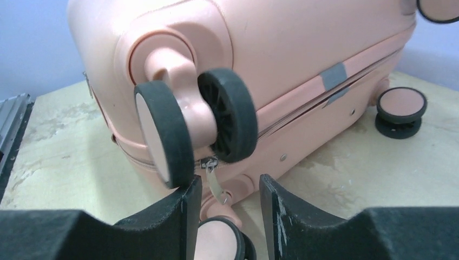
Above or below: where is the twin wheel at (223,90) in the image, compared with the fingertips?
Above.
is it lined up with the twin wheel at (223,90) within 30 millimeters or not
No.
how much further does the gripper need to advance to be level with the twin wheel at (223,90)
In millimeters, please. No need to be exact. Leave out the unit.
14
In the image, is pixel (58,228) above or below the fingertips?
Below.
